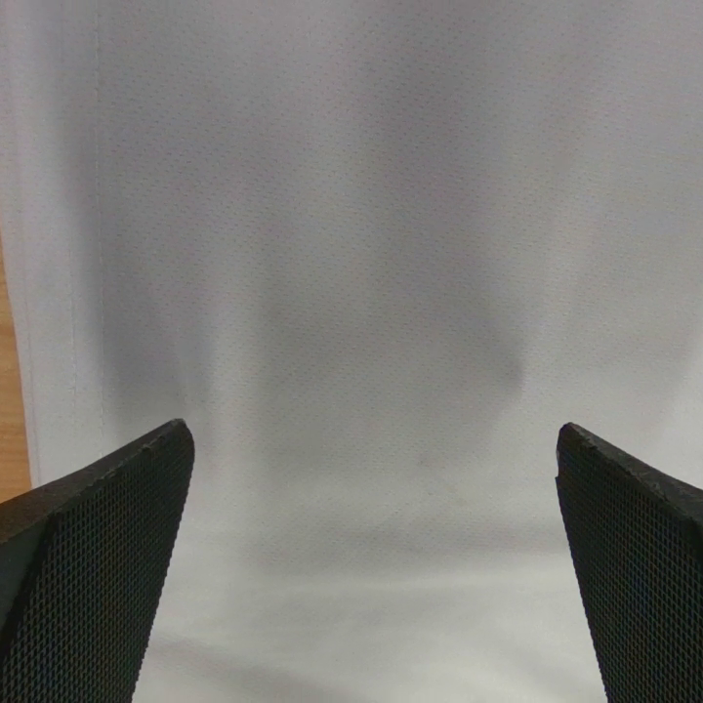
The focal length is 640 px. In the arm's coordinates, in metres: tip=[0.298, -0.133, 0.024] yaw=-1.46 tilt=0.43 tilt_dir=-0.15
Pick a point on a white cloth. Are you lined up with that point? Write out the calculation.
White cloth: pixel (412, 230)
Going straight down, the gripper lands at: (366, 402)
Error right in the image ≈ 0.010 m
Error up in the image ≈ 0.045 m
Image right, in the arm's axes = (cos(yaw), sin(yaw)) = (cos(-1.46), sin(-1.46)) = (0.111, -0.994)
Image up, in the arm's axes = (-sin(yaw), cos(yaw)) = (0.994, 0.111)
Move = error right · image right + error up · image up = 0.010 · (0.111, -0.994) + 0.045 · (0.994, 0.111) = (0.046, -0.005) m
New position = tip + move = (0.298, -0.133) + (0.046, -0.005) = (0.344, -0.138) m
Distance to move = √(0.046² + (-0.005)²) = 0.046 m
Lined up (within 0.02 m)? 0.046 ≥ 0.02, so no
